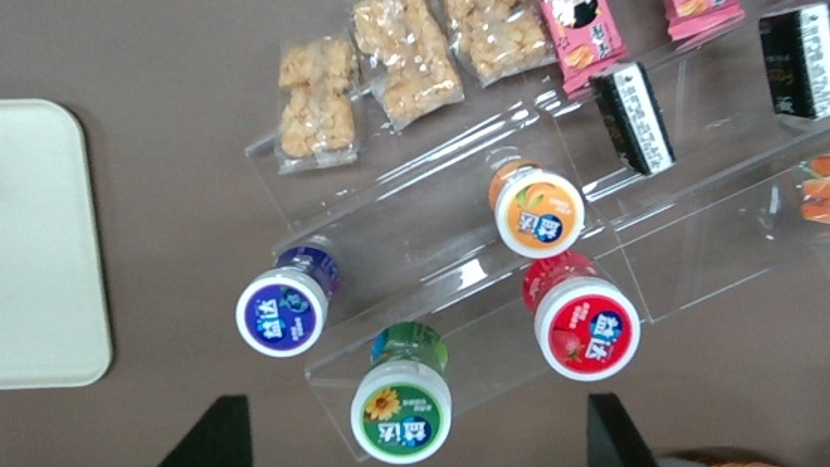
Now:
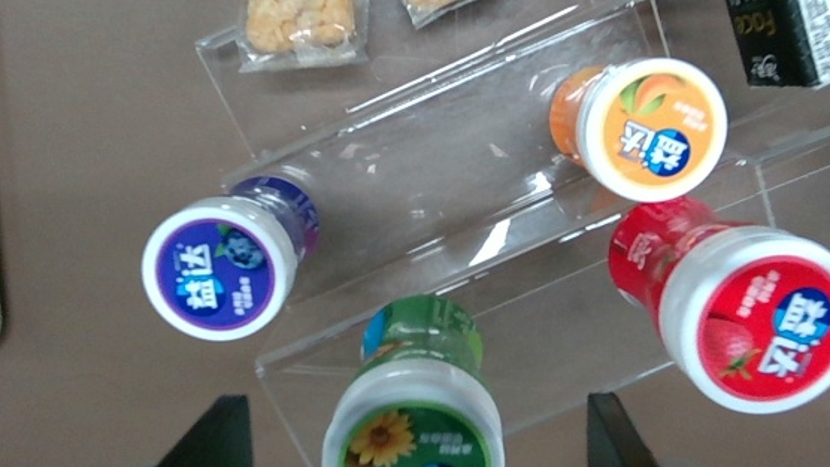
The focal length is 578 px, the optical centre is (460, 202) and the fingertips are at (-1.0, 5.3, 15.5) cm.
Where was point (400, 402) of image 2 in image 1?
[391, 384]
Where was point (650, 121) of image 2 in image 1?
[535, 210]
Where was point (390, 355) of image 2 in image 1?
[387, 359]
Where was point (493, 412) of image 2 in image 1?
[444, 387]
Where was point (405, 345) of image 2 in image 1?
[396, 353]
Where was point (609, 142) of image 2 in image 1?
[512, 224]
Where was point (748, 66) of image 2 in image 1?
[618, 156]
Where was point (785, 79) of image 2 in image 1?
[635, 169]
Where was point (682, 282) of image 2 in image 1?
[541, 311]
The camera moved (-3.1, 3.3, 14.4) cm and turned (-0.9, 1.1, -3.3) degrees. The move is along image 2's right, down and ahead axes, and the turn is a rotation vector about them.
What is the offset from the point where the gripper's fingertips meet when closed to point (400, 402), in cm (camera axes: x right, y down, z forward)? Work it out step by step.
Match in image 1: (391, 384)
Lens distortion: small
Corrected for the turn = (391, 384) rotated by (0.9, -1.1, 3.3) degrees = (370, 370)
Parallax in y = 370 - 402 = -32 px
Pixels from centre = 370 - 202 = 168 px
Depth = (focal length × move down - pixels from centre × move ahead) / parallax = (578 × 3.3 - 168 × 14.4) / (-32) = (1907.4 - 2419.2) / (-32) = -511.8 / (-32) = 16.0 cm
Right of the camera = (x - centre x) × depth / focal length = (400 - 460) × 16.0 / 578 = -1.7 cm
Down from the camera = (y - centre y) × depth / focal length = (402 - 202) × 16.0 / 578 = 5.5 cm
From the fingertips = (right, down, depth) - fingertips = (-1.7, 5.5, 16.0) - (-1.0, 5.3, 15.5) = (-0.7, 0.2, 0.5) cm
Between the fingers? yes
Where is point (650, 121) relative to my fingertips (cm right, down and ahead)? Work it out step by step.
Match in image 1: (535, 210)
Lens distortion: small
Corrected for the turn = (535, 210) rotated by (0.9, -1.1, 3.3) degrees = (523, 205)
Parallax in x = 523 - 650 = -127 px
Pixels from centre = 523 - 460 = 63 px
Depth = (focal length × move right - pixels from centre × move ahead) / parallax = (578 × (-3.1) - 63 × 14.4) / (-127) = (-1791.8 - 907.2) / (-127) = -2699 / (-127) = 21.3 cm
Right of the camera = (x - centre x) × depth / focal length = (650 - 460) × 21.3 / 578 = 7.0 cm
Down from the camera = (y - centre y) × depth / focal length = (121 - 202) × 21.3 / 578 = -3.0 cm
From the fingertips = (right, down, depth) - fingertips = (7.0, -3.0, 21.3) - (-1.0, 5.3, 15.5) = (8.0, -8.3, 5.8) cm
Between the fingers? no
